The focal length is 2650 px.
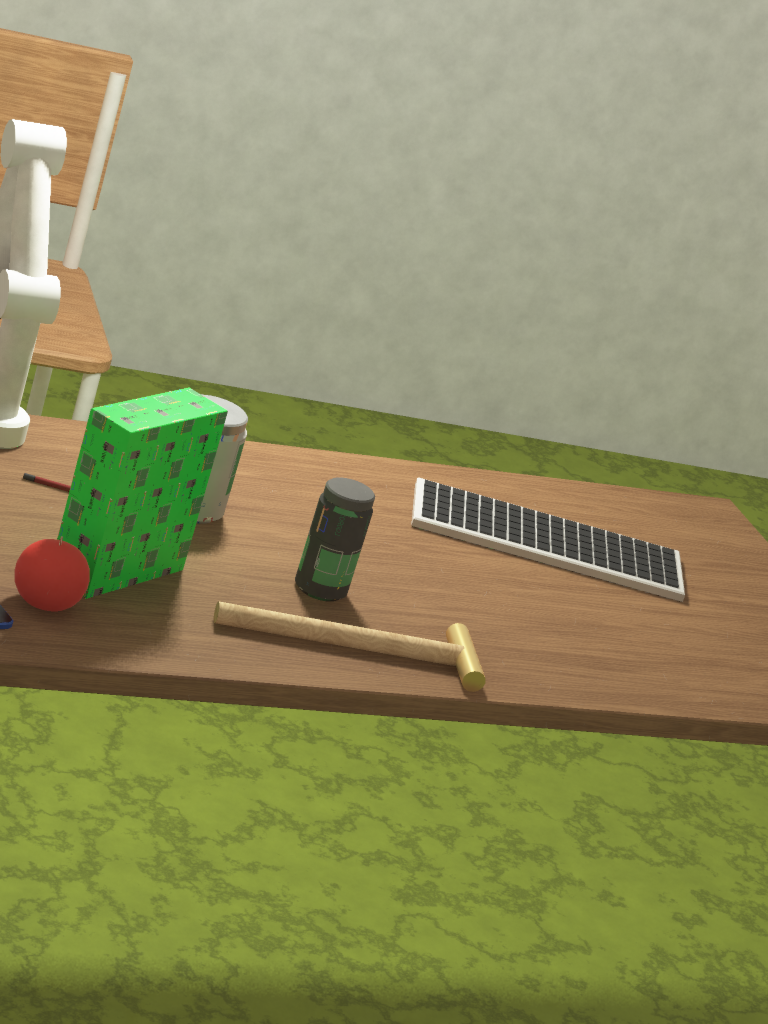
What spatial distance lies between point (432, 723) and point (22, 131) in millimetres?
1667

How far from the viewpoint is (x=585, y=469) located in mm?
5731

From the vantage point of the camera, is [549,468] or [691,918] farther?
[549,468]

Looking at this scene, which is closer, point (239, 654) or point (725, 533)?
point (239, 654)

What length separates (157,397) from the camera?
115.51 inches

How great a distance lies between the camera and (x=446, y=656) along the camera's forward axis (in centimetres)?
299.9

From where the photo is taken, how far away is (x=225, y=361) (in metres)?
5.558

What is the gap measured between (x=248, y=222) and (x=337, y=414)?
0.467 meters

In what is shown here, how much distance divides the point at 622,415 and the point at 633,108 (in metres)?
0.711

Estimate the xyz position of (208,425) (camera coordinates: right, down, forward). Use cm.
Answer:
(-19.5, -9.6, 294.0)

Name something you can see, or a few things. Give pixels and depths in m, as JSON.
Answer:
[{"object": "keyboard", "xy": [547, 539], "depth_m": 3.369}, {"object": "box", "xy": [141, 486], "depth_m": 2.893}]

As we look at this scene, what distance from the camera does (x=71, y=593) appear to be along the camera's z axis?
2833 millimetres

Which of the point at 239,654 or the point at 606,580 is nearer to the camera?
the point at 239,654

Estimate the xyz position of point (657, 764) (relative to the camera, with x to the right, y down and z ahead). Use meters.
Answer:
(0.476, 0.439, 4.604)

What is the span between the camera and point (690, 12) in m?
5.419

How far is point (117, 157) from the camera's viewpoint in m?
5.296

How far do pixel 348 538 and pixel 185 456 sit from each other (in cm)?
22.5

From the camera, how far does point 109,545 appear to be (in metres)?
2.898
